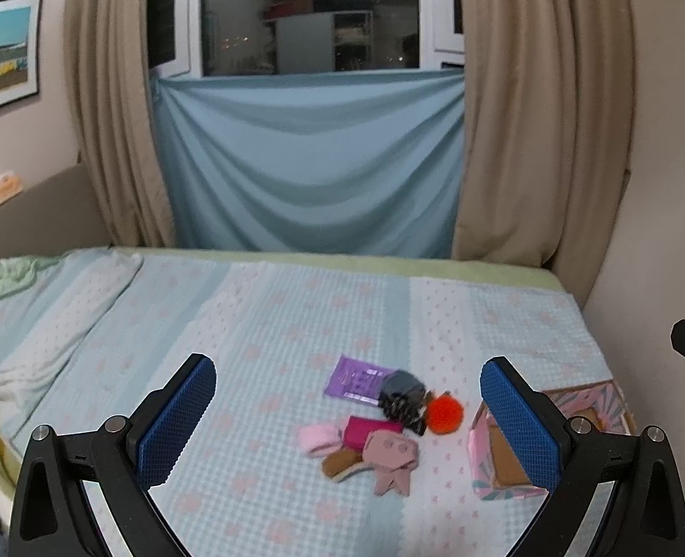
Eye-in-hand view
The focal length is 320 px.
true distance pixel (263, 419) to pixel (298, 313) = 31.7 centimetres
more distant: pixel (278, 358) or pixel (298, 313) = pixel (298, 313)
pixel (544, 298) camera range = 79.9 centimetres
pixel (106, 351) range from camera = 67.6 centimetres
